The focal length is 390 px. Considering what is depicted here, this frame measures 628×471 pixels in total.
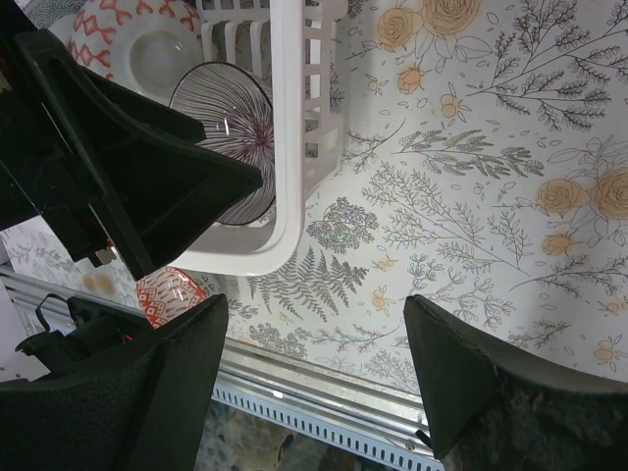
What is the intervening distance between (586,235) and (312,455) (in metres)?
0.450

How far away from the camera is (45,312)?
674 millimetres

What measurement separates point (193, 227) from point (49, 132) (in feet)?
0.241

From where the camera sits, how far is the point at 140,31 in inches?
10.64

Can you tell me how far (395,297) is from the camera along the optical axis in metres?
0.384

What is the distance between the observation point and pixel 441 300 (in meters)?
0.364

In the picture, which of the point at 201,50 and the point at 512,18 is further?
the point at 201,50

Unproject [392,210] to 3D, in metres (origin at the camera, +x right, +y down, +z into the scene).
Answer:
(0.068, -0.027, 0.349)

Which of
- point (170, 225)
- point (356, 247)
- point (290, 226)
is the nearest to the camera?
point (170, 225)

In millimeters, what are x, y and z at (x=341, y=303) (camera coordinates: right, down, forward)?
(27, 68, 415)

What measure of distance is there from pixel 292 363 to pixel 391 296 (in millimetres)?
175

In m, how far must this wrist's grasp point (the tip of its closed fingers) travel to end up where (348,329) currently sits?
0.289

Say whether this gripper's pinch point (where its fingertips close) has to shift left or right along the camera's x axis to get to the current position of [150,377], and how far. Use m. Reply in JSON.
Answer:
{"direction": "left", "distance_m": 0.034}

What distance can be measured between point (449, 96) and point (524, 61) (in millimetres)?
53

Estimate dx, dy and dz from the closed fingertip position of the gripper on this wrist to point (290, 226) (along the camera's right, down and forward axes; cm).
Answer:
(-1.4, -2.7, 7.3)

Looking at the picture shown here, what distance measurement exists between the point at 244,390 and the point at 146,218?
43.3cm

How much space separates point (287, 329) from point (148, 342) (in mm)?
381

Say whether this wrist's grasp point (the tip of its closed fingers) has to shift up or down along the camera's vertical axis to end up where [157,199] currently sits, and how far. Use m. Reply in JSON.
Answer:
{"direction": "up", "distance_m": 0.038}

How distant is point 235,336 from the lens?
0.509m

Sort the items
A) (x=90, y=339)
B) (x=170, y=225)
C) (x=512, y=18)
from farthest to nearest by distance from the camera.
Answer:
(x=90, y=339) > (x=512, y=18) > (x=170, y=225)

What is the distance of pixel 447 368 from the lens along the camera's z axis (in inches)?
3.93

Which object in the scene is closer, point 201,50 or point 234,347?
point 201,50

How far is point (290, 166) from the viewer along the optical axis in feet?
0.674

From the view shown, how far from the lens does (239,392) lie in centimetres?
55.3

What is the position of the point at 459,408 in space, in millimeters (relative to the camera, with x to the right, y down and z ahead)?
(34, 40, 91)

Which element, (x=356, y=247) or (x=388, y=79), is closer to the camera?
(x=388, y=79)

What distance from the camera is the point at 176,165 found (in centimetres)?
17.5
